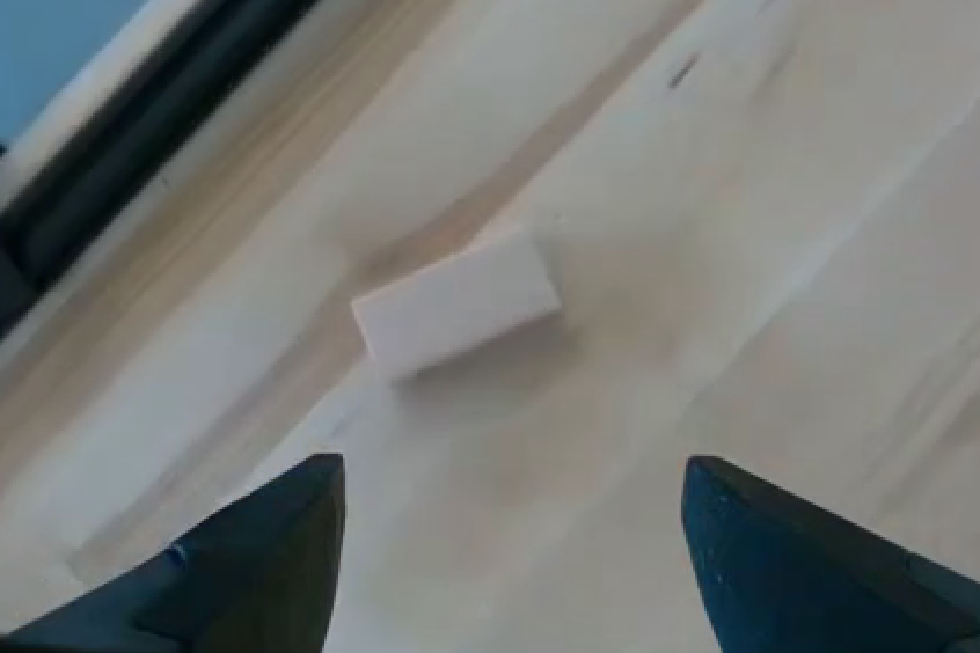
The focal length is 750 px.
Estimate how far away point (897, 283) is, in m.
0.242
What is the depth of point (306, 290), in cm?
25.4
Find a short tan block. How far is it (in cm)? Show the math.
Position in the image: (455, 309)
Edge pixels: (367, 347), (548, 263)
Apparent size = √((548 - 367)² + (347 - 263)²) = 200 px
Real size ≈ 6.2 cm
Distance = focal length · real size / apparent size = 750 · 6.2 / 200 = 23.2 cm
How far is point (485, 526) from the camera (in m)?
0.248
